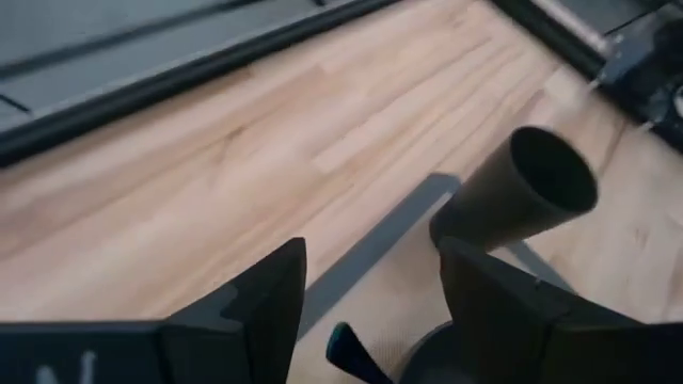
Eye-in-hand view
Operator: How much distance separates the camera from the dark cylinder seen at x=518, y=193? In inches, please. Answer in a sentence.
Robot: The distance from the camera to the dark cylinder seen at x=518, y=193 is 9.3 inches.
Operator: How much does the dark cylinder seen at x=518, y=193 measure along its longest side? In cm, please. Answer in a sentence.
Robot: The longest measurement of the dark cylinder seen at x=518, y=193 is around 13.9 centimetres.
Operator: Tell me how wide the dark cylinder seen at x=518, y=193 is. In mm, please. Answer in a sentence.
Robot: To grasp the dark cylinder seen at x=518, y=193, the gripper must open about 68 millimetres.
